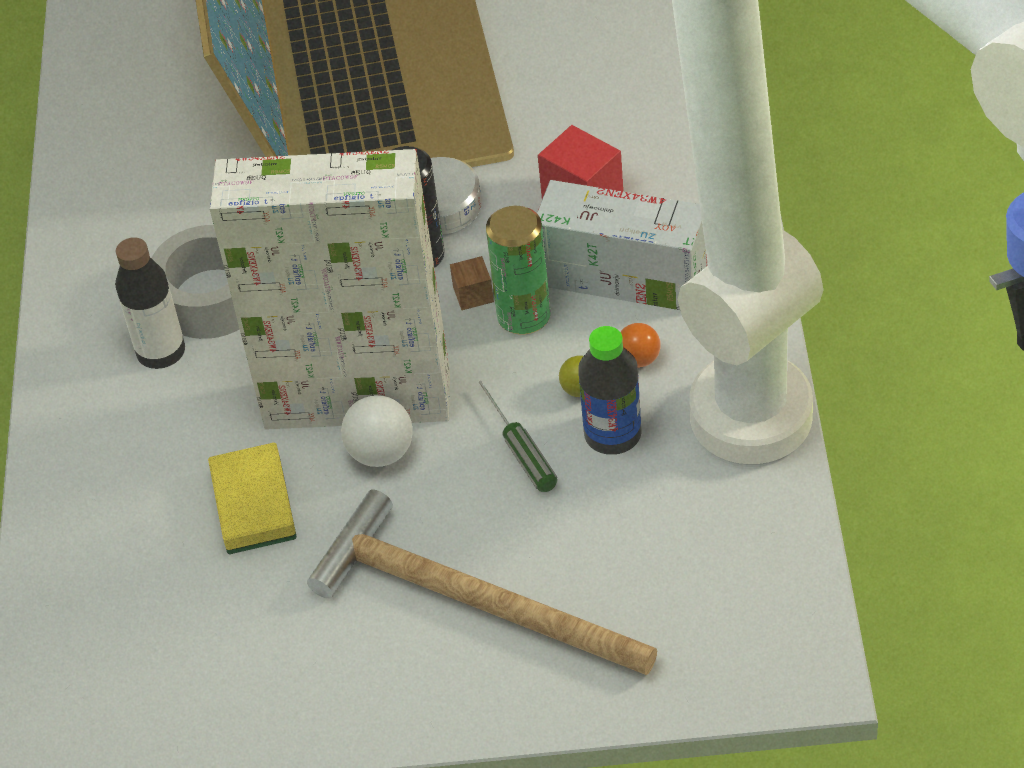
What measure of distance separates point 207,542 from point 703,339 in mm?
495

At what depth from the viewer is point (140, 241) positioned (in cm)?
229.3

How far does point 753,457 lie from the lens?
2237 millimetres

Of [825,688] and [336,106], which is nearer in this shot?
[825,688]

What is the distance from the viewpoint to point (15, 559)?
88.43 inches

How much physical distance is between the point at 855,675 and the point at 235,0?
0.992 metres

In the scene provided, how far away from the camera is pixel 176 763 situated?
2091 mm

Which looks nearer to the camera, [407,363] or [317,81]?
[407,363]

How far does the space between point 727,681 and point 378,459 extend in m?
0.391

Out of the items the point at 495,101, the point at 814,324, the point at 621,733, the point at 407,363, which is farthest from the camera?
the point at 814,324

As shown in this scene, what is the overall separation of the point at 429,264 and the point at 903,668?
95.8 centimetres

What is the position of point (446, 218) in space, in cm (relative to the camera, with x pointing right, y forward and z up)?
(-6.6, 244.7, 16.7)

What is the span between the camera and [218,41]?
2399 mm

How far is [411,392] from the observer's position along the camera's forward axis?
89.69 inches

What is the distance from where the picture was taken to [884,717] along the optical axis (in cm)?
281.1

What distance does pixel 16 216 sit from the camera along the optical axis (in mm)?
3451

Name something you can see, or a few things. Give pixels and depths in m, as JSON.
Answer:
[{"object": "hammer", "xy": [464, 588], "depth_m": 2.156}]

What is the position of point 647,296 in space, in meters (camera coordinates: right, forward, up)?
(0.133, 2.377, 0.086)
